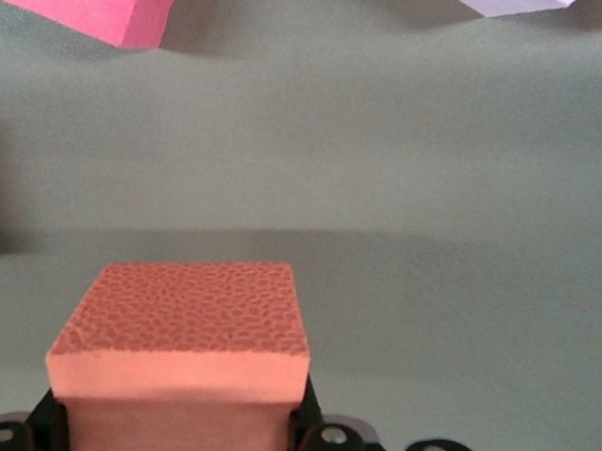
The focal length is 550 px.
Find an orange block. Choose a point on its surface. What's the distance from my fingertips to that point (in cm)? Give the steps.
Where the fingertips would meet: at (186, 405), depth ≈ 16.4 cm
Orange block: at (177, 364), depth ≈ 12.9 cm
Forward = object depth - fingertip depth = 12.9 - 16.4 = -3.5 cm
Right of the fingertips ≈ 0.0 cm
Down from the fingertips ≈ -2.3 cm
Straight-line distance = √(forward² + right² + down²) = √((-3.5)² + 0.0² + (-2.3)²) = 4.2 cm
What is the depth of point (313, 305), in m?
0.247
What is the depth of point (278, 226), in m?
0.239
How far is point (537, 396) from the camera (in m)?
0.248
